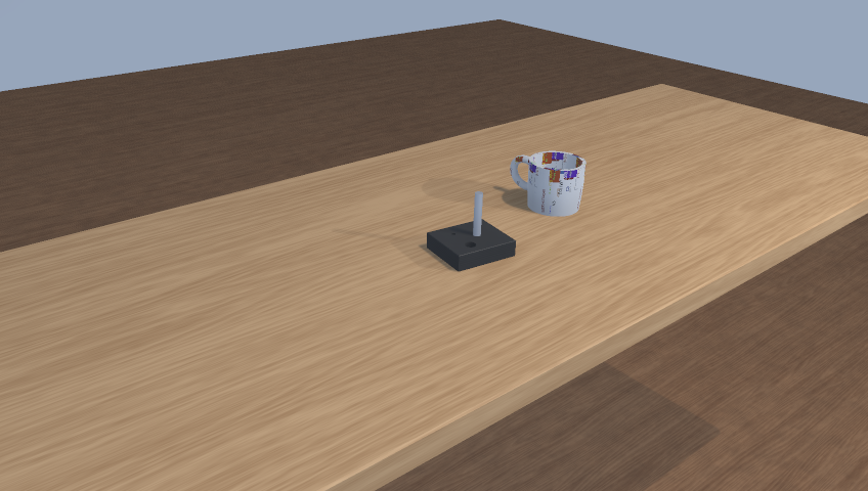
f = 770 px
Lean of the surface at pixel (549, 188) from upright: 2°
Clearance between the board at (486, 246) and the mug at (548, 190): 9.5 cm
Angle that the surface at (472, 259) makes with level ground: 90°
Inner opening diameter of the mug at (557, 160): 6.1 cm
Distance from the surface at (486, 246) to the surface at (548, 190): 15.0 cm
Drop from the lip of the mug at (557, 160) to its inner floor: 5.9 cm
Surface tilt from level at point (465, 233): 0°
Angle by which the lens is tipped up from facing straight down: 63°
